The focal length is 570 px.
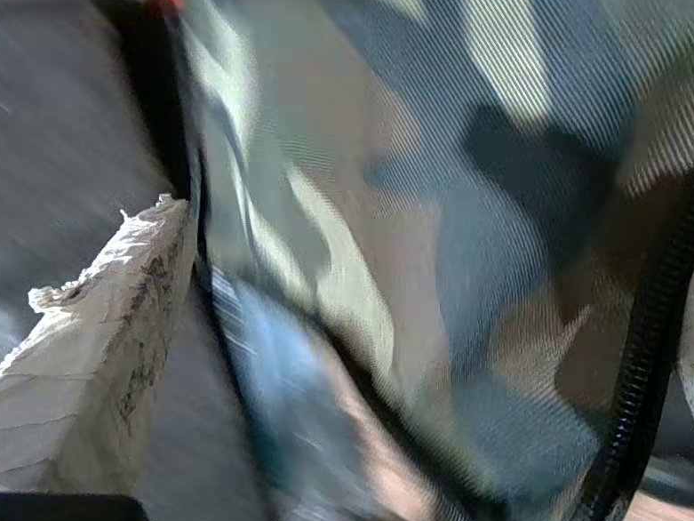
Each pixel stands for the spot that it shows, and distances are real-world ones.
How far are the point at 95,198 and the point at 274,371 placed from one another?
1.009ft

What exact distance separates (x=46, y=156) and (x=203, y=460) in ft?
1.428

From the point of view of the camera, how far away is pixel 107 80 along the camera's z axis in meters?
0.628

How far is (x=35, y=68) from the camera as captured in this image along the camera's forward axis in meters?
0.584

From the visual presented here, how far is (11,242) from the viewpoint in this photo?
588 millimetres

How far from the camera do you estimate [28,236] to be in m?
0.597

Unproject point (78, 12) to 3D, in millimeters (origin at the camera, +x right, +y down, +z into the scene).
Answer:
(-285, -265, 605)

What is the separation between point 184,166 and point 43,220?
0.166m

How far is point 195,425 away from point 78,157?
37.2 cm

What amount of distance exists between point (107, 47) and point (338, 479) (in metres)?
0.607

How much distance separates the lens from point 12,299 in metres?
0.609

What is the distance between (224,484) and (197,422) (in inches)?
4.12

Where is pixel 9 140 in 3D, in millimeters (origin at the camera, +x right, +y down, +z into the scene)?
(-340, -121, 576)

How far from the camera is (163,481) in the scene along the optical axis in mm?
736

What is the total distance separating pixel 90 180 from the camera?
627 mm

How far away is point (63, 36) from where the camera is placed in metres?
0.597

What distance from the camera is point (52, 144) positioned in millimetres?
601

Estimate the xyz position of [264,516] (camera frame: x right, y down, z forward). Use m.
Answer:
(-0.121, 0.376, 0.836)
